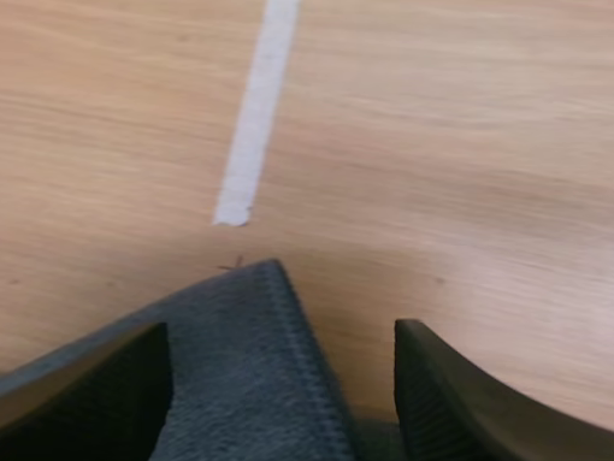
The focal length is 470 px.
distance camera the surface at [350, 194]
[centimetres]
15.4 centimetres
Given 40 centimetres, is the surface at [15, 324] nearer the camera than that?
yes
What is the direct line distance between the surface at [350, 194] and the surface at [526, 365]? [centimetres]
7.6 centimetres
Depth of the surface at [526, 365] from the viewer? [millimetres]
140 millimetres
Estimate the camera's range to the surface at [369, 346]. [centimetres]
14.8 centimetres
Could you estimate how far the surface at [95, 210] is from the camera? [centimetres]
16.7 centimetres
